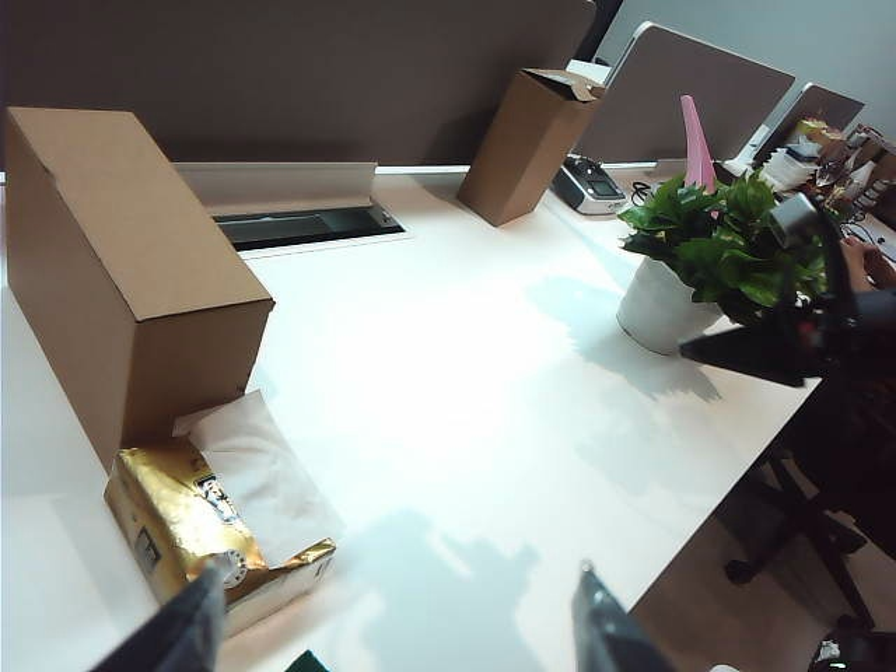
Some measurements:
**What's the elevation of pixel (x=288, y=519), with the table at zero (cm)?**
Roughly 5.7 centimetres.

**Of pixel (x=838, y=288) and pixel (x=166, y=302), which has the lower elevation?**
Pixel (x=166, y=302).

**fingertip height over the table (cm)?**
Roughly 37.0 centimetres.

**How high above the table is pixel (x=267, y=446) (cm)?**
Roughly 6.2 centimetres.

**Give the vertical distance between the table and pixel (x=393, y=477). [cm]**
Roughly 0.0 centimetres.

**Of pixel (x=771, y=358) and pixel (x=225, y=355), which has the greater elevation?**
Pixel (x=771, y=358).

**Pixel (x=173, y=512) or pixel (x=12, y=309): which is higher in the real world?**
Pixel (x=173, y=512).

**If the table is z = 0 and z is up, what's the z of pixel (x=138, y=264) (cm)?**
Roughly 17.5 centimetres.

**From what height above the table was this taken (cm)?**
Roughly 45.4 centimetres.

